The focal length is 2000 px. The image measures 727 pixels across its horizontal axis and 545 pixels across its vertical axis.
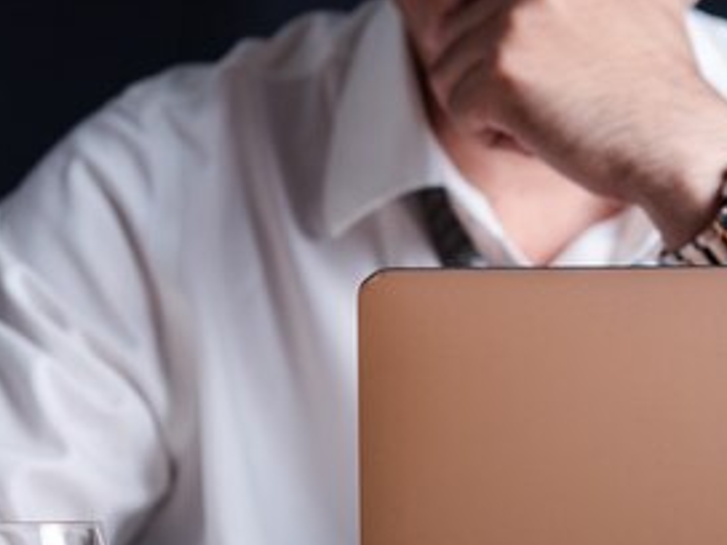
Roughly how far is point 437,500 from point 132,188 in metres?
1.06

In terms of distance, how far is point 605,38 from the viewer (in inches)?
62.5

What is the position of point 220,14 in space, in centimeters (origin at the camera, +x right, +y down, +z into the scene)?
(-17, -30, 238)

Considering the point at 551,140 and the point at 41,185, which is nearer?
the point at 551,140

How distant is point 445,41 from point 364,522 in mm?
915

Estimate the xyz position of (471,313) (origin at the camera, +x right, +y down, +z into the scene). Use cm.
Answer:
(5, 2, 86)

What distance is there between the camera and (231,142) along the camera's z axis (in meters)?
1.91

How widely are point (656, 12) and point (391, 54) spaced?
0.32 meters

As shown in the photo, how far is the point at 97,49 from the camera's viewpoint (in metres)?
2.36

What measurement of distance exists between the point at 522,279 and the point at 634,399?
71 millimetres

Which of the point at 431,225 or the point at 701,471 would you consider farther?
the point at 431,225

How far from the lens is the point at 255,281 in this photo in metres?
1.86

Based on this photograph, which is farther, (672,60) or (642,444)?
(672,60)

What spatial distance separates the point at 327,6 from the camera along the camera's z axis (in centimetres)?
240

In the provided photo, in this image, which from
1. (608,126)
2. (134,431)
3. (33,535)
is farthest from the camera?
(134,431)

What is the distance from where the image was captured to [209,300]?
1849mm

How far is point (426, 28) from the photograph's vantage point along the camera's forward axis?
176cm

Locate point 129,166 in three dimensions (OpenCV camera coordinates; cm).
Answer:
(-22, -10, 188)

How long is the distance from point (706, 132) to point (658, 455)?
0.66 meters

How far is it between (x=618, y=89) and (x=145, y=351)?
53 cm

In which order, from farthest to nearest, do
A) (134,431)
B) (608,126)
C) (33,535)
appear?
1. (134,431)
2. (608,126)
3. (33,535)

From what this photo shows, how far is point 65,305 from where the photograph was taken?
5.94ft

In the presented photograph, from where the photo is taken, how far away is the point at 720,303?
2.82 feet
